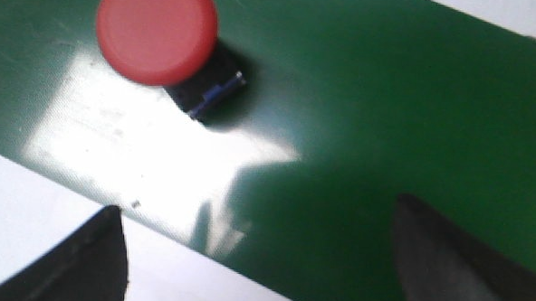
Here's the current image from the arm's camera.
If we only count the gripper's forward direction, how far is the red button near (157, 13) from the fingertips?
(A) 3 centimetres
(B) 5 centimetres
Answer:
(A)
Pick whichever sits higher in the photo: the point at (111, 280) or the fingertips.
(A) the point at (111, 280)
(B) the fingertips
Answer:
(B)
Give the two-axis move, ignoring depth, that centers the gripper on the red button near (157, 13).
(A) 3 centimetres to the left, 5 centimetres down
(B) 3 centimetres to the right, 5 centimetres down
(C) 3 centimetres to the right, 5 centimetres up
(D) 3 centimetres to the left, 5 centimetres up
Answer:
(D)
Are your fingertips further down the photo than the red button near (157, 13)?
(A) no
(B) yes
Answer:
(B)
